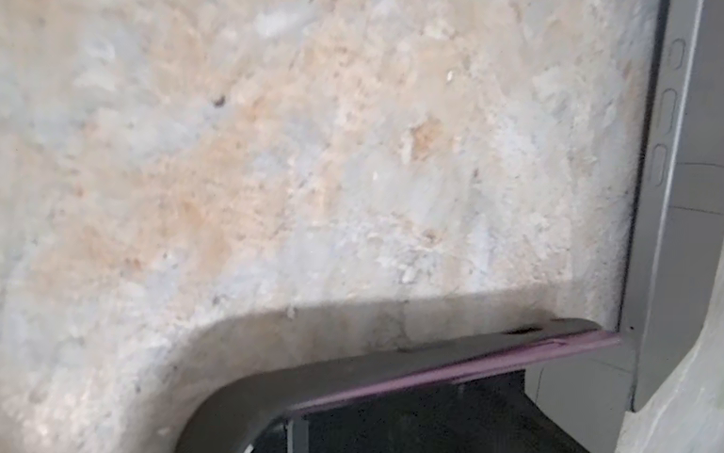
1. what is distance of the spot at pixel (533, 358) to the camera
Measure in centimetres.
Estimated at 14.9 centimetres.
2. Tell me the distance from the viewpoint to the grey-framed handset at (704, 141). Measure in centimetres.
That's 22.9 centimetres.
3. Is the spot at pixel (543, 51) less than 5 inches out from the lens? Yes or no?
no
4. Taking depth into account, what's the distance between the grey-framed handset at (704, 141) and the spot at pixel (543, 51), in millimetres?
97 millimetres or so.
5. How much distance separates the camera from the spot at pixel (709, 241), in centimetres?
I'd say 26.1 centimetres.
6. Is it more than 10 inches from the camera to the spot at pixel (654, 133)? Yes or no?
no
